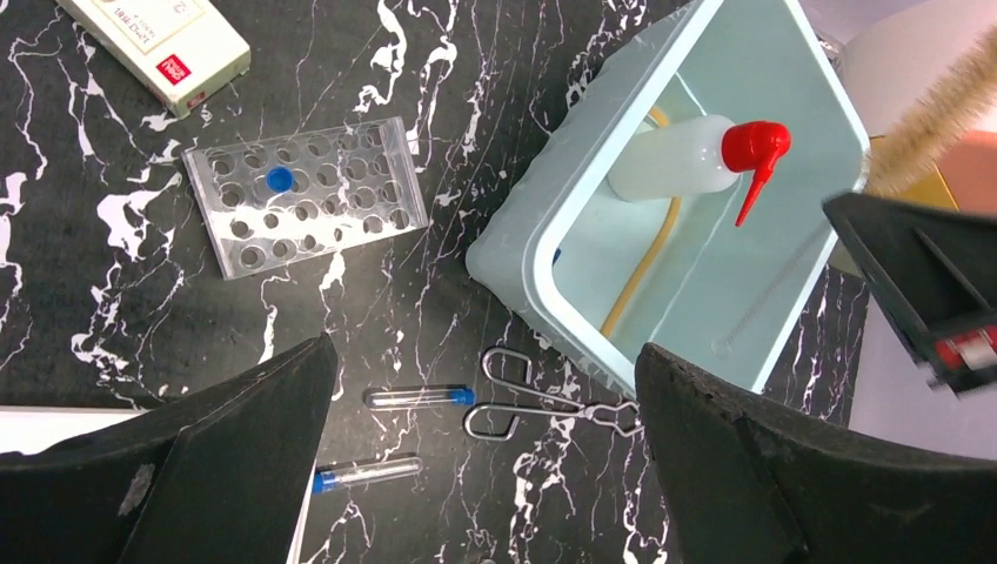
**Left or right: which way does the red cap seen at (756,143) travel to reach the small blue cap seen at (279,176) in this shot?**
left

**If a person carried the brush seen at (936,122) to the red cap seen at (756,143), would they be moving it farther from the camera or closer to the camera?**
farther

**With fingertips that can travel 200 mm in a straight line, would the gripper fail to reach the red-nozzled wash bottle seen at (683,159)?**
yes

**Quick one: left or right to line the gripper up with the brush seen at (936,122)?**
right

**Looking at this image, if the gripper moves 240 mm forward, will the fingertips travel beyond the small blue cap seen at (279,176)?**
yes

